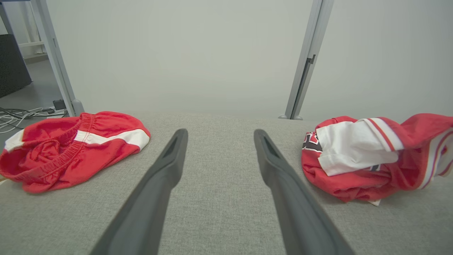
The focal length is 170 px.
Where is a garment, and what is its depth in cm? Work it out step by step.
Location: (372, 157)
Edges: (376, 117), (379, 199)
Size in the image = √((379 − 376)² + (199 − 117)²) = 82 px
Physical size ≈ 11.3 cm
Distance = focal length × physical size ÷ size in the image = 170 × 11.3 ÷ 82 = 23.4 cm
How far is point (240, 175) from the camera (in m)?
0.270
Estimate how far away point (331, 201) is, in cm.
23.6
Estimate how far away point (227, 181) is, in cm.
26.0
